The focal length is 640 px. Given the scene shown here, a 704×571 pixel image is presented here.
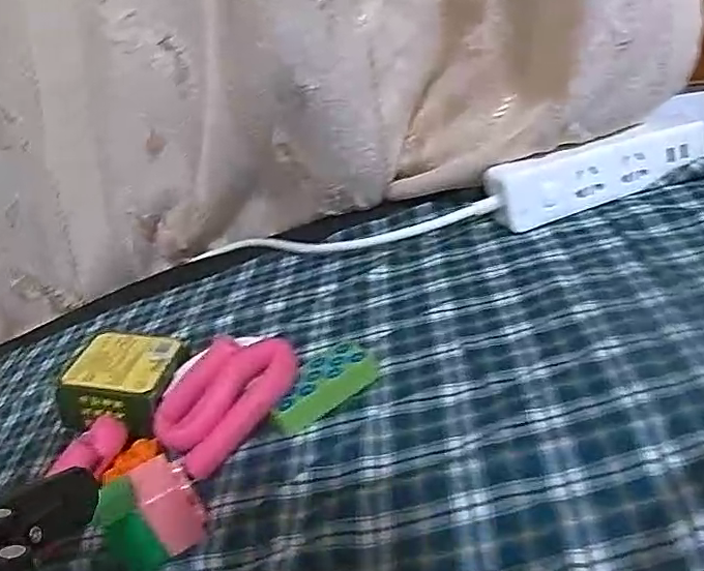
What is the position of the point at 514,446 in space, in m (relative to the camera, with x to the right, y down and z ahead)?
(0.065, 0.065, 0.247)

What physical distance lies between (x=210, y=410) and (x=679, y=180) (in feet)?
1.22

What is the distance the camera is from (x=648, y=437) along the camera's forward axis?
227mm

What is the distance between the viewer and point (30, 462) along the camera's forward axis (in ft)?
1.23

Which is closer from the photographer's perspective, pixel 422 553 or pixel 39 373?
pixel 422 553

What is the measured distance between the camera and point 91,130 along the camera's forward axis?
1.725 ft

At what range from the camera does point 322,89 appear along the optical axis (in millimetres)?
444

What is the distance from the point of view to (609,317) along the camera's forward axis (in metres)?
0.31

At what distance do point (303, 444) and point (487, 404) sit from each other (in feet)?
0.29

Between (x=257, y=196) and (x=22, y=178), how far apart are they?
0.23 meters

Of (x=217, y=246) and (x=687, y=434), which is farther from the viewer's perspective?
(x=217, y=246)

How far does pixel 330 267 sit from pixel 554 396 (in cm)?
24.7

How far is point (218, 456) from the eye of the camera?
29.6 centimetres

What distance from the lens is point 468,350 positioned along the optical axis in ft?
1.07

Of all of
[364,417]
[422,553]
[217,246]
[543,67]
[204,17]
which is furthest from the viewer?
[217,246]

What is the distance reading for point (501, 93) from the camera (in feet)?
1.61

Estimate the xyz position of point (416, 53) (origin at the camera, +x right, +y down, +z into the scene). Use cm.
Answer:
(4.3, -17.8, 46.3)

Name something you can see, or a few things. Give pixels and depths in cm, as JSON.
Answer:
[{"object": "checked cloth", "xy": [511, 355], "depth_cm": 31.0}, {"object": "white power strip", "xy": [605, 174], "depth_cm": 43.6}]
